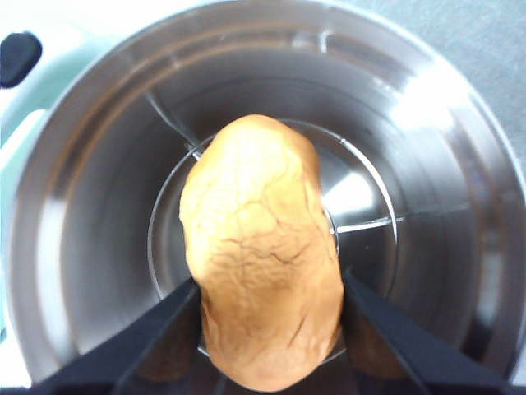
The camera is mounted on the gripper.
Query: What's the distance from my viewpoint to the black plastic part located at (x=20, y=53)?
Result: 5.3 inches.
